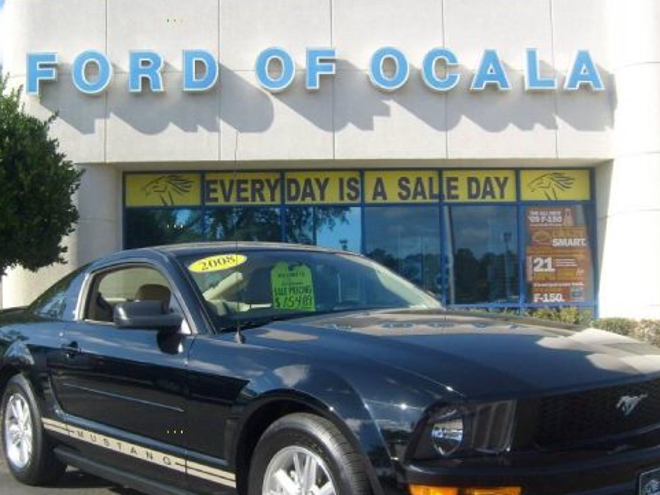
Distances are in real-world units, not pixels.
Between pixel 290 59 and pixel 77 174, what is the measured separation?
4620 millimetres

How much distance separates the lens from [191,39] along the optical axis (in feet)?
49.6

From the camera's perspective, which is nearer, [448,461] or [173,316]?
[448,461]

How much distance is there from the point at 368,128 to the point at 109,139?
4.96 meters

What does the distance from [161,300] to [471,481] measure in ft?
7.33

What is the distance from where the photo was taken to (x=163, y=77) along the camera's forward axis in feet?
49.0

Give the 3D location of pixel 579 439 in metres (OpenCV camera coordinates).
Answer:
(1.00, 0.77, 3.08)

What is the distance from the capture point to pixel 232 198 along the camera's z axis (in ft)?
52.7

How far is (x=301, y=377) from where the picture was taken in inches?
130

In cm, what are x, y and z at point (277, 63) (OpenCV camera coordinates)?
(-100, -352, 1504)

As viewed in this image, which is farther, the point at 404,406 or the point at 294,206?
the point at 294,206

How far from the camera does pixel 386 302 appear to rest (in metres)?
4.63

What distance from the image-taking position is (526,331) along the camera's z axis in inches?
150

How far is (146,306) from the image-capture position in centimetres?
405

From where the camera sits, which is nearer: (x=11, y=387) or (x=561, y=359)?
(x=561, y=359)

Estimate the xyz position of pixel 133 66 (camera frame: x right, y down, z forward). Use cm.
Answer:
(-372, -342, 1484)

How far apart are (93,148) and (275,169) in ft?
11.6

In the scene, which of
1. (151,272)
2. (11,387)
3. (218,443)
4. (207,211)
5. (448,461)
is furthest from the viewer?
(207,211)

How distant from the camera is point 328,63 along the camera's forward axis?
14.9 metres

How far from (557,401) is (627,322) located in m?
11.9

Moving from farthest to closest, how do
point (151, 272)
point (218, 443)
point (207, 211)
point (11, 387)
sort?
point (207, 211), point (11, 387), point (151, 272), point (218, 443)

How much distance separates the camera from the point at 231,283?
4.31 meters

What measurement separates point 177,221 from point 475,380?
44.7ft
